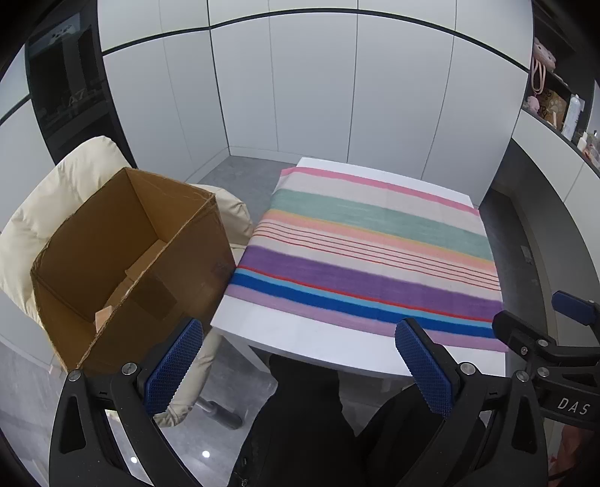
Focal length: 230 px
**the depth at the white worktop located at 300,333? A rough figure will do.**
about 13 in

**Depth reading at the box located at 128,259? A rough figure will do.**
about 17 in

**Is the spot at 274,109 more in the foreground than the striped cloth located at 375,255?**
no

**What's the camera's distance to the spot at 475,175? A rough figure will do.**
about 39 in

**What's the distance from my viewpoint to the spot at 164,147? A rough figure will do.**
about 41 in

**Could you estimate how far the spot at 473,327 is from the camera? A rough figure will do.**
about 13 in

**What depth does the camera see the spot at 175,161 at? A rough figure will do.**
about 45 in

